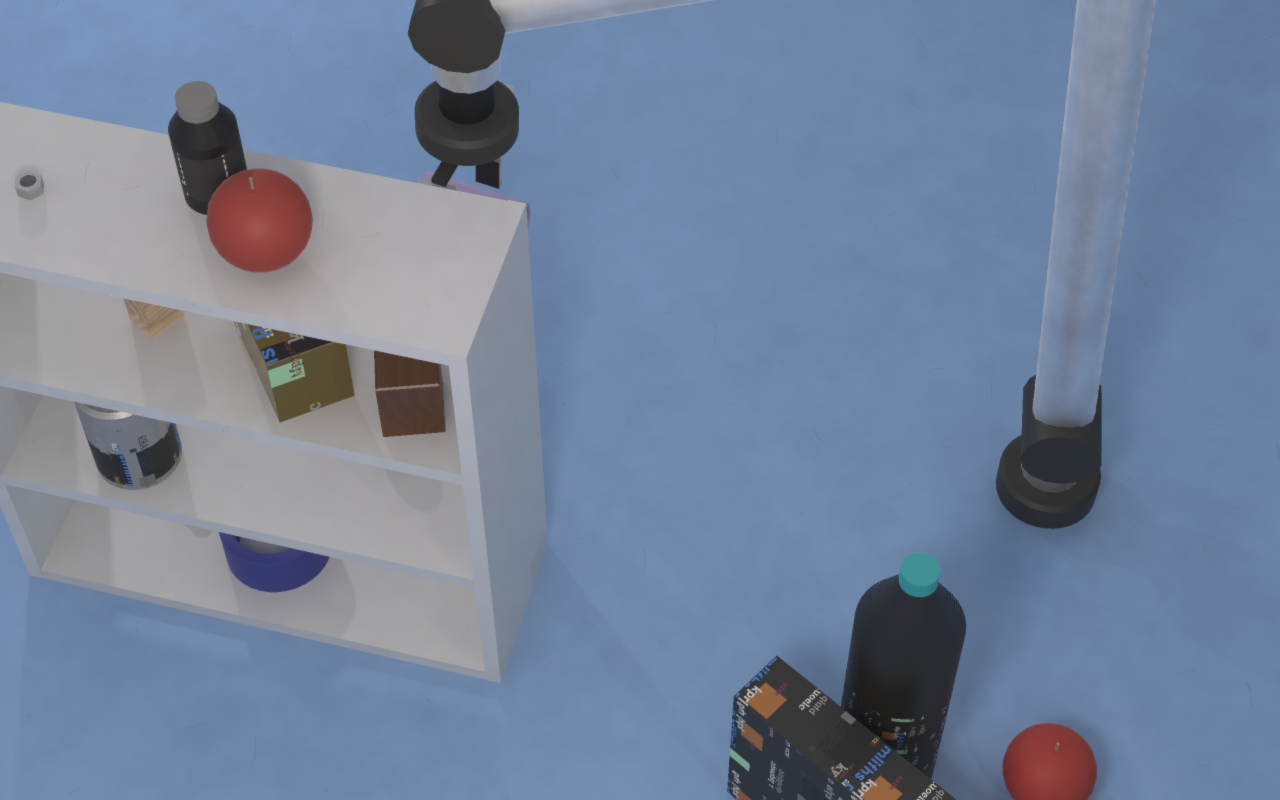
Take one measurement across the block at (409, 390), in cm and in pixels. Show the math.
Physical size: about 5.0 cm
Edges: (376, 393), (442, 389)
Apparent size = sqrt((442 - 376)^2 + (393 - 389)^2) = 66 px
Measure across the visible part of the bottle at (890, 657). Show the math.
Physical size: about 8.5 cm
Edges: (850, 648), (956, 672)
Apparent size = sqrt((956 - 850)^2 + (672 - 648)^2) = 109 px
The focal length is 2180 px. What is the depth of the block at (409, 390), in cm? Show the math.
Depth = focal length * physical size / apparent size = 2180 * 5.0 / 66 = 165.2 cm
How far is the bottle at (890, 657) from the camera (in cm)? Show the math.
Depth = focal length * physical size / apparent size = 2180 * 8.5 / 109 = 170.0 cm
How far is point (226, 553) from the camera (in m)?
1.972
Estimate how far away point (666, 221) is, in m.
2.272
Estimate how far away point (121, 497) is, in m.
1.862
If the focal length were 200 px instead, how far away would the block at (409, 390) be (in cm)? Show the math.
Depth = focal length * physical size / apparent size = 200 * 5.0 / 66 = 15.2 cm
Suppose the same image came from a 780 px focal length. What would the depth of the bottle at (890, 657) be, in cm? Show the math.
Depth = focal length * physical size / apparent size = 780 * 8.5 / 109 = 60.8 cm
